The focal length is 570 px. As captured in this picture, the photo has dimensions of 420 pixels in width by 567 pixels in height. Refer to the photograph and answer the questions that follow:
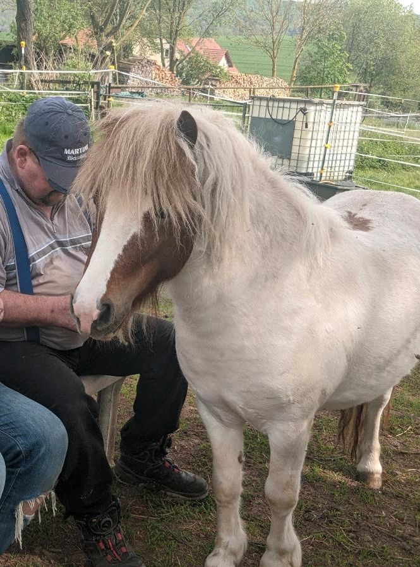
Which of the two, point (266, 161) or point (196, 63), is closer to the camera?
point (266, 161)

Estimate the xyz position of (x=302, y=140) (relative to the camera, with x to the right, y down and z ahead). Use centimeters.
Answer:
(128, -198, 780)

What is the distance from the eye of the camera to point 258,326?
1859mm

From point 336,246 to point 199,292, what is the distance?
61 centimetres

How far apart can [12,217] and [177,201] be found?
0.86 metres

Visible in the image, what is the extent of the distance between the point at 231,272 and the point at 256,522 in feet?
4.63

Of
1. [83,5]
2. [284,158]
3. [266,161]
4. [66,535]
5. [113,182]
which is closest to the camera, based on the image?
[113,182]

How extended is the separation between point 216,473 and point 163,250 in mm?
1147

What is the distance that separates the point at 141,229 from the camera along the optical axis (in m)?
1.50

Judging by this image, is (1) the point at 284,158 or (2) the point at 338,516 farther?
(1) the point at 284,158

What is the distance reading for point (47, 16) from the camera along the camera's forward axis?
24.5m

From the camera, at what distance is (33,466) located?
72.1 inches

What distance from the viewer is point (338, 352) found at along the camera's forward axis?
205cm

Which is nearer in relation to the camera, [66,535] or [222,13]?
[66,535]

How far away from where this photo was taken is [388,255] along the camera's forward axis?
236cm

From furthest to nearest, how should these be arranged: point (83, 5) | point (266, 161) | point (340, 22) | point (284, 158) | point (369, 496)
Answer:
point (340, 22)
point (83, 5)
point (284, 158)
point (369, 496)
point (266, 161)

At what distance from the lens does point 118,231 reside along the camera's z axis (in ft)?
4.86

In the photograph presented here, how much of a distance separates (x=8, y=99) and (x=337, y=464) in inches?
458

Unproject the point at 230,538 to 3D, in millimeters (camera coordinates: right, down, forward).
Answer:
(84, 1061, 2348)

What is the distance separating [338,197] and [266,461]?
1.51 meters

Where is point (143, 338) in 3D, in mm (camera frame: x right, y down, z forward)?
(-295, 244, 2514)

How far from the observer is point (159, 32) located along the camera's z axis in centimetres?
3384

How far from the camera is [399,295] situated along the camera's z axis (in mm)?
2326
